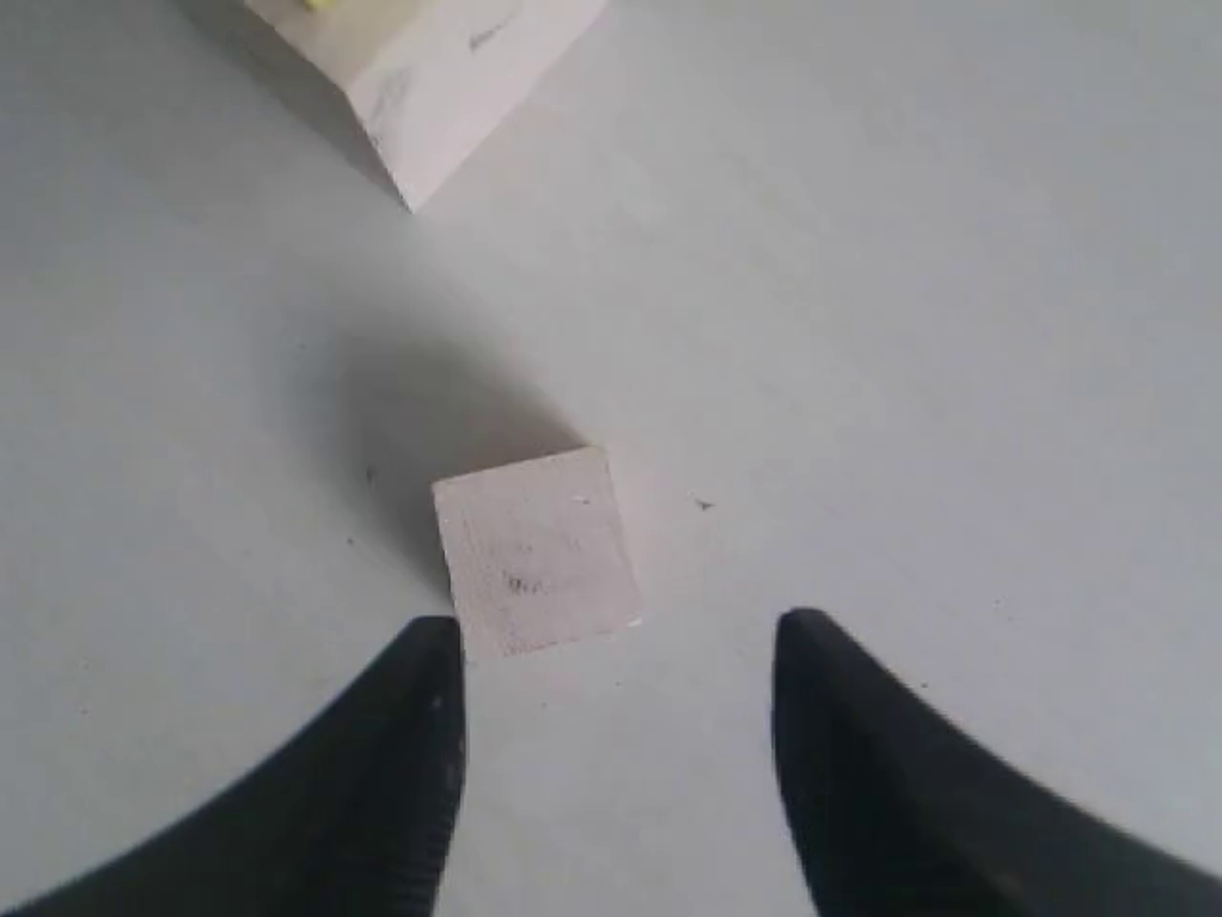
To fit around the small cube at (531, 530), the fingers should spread 3.7 centimetres.
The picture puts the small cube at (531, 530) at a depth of 20.1 centimetres.
